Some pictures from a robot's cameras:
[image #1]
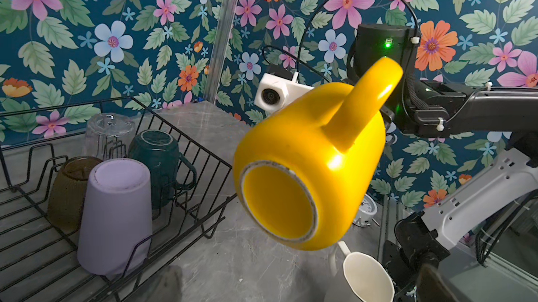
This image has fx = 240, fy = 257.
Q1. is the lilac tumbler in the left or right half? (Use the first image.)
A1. left

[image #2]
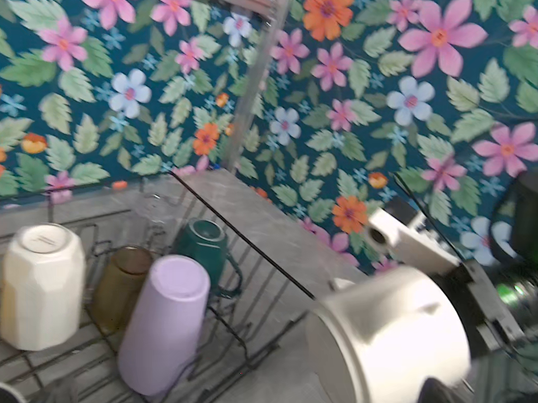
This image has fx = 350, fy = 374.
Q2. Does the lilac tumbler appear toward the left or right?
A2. left

